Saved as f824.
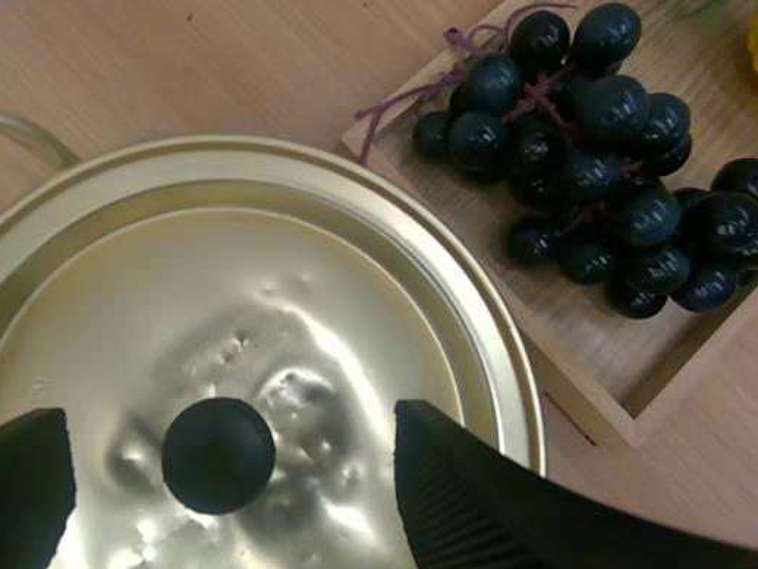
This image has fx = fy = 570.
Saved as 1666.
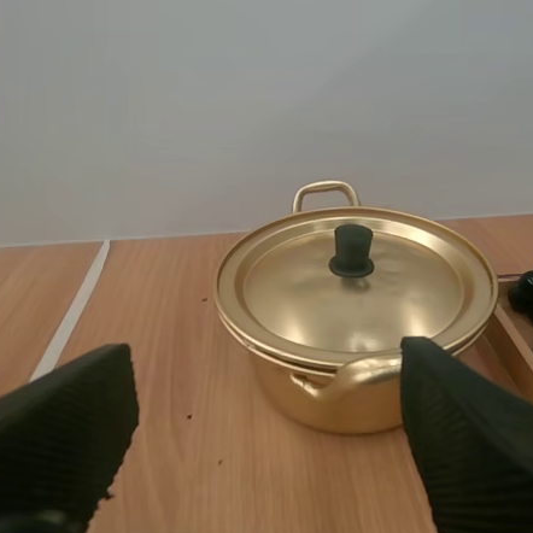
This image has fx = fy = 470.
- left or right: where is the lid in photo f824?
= left
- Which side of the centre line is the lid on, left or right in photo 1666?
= right
